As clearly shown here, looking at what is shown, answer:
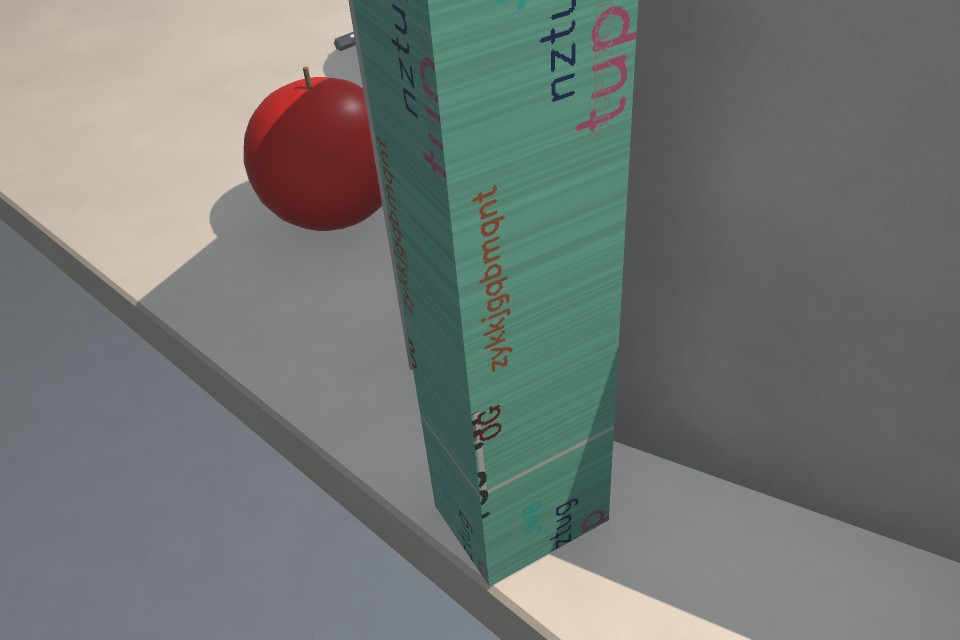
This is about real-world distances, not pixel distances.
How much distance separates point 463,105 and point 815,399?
156 mm

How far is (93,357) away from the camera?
1637 millimetres

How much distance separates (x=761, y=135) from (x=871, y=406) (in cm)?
9.2

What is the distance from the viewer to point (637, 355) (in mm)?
290

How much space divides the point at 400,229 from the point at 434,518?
12.4cm

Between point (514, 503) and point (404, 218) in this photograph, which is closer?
point (404, 218)

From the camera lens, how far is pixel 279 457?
142.3 centimetres

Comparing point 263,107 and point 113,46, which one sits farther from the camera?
point 113,46

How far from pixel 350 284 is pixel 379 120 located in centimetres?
20.8

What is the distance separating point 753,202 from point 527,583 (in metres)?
0.139

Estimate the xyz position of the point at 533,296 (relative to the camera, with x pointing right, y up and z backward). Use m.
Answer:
(0.013, 0.006, -0.212)

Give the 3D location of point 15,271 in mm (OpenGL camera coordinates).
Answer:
(-996, 104, -1860)

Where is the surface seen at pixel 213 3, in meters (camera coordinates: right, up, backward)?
(-0.209, 0.248, -0.680)

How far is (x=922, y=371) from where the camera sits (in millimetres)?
240

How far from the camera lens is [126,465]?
143.1 cm

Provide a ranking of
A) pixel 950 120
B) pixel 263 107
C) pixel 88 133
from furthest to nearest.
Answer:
pixel 88 133, pixel 263 107, pixel 950 120

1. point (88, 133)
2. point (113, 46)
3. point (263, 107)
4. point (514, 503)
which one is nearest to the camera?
point (514, 503)

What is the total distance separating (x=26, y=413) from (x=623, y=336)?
1.520 metres

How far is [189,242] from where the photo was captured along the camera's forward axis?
0.438 metres

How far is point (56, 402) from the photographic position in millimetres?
1553

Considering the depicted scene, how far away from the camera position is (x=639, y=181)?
247 millimetres

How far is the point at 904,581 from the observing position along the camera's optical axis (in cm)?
27.3

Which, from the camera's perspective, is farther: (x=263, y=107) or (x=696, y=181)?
(x=263, y=107)
